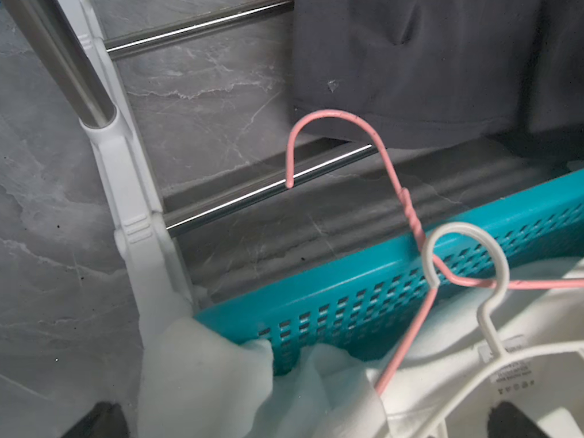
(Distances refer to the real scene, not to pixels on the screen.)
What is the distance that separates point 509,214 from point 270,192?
0.157 metres

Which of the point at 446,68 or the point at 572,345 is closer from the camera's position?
the point at 572,345

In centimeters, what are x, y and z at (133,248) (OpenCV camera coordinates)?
(-9.9, 1.7, 24.9)

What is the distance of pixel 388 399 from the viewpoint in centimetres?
16.4

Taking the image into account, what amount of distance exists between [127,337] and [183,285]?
0.056m

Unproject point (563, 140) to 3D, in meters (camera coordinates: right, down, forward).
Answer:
(0.229, -0.062, 0.310)

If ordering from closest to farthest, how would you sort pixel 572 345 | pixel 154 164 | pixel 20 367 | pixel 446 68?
1. pixel 572 345
2. pixel 20 367
3. pixel 446 68
4. pixel 154 164

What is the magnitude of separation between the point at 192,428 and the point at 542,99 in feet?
1.071

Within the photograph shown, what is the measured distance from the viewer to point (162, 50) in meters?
0.361

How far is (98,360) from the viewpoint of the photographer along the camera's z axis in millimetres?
262

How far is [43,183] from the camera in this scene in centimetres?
30.6

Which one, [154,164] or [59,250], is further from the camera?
[154,164]

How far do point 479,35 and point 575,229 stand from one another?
0.490 ft

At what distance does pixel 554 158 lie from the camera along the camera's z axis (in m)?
0.326

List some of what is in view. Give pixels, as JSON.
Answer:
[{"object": "pink hanger", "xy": [410, 215]}, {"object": "white hanger", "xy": [496, 359]}]

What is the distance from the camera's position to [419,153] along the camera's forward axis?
33.5 centimetres

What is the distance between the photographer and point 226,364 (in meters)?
0.162

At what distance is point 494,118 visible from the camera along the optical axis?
314mm
